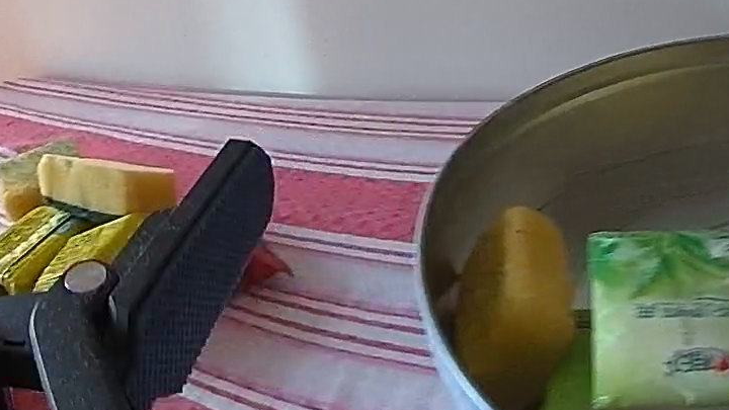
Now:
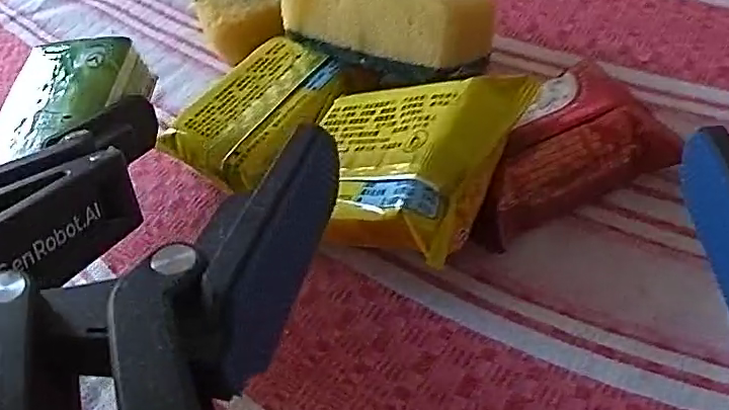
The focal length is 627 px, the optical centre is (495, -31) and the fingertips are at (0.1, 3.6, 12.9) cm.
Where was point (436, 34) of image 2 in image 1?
[119, 193]
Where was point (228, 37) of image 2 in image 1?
[12, 204]
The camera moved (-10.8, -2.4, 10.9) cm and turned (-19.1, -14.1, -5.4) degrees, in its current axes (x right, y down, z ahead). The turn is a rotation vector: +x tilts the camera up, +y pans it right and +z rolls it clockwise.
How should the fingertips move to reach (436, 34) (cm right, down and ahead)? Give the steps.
Same point in image 1: (119, 193)
Lens distortion: too large to triangulate
Estimated depth: about 23.2 cm
Right of the camera = (x - centre x) * depth / focal length = (436 - 495) * 23.2 / 627 = -2.2 cm
Down from the camera = (y - centre y) * depth / focal length = (34 - (-31)) * 23.2 / 627 = 2.4 cm
From the fingertips = (right, down, depth) - fingertips = (-2.2, 2.4, 23.2) - (0.1, 3.6, 12.9) = (-2.3, -1.2, 10.3) cm
Between the fingers? no
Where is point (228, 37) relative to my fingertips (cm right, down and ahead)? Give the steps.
Same point in image 1: (12, 204)
Lens distortion: too large to triangulate
Estimated depth: about 29.0 cm
Right of the camera: about -13.2 cm
Down from the camera: about 3.4 cm
From the fingertips = (right, down, depth) - fingertips = (-13.2, 3.4, 29.0) - (0.1, 3.6, 12.9) = (-13.3, -0.2, 16.1) cm
Between the fingers? no
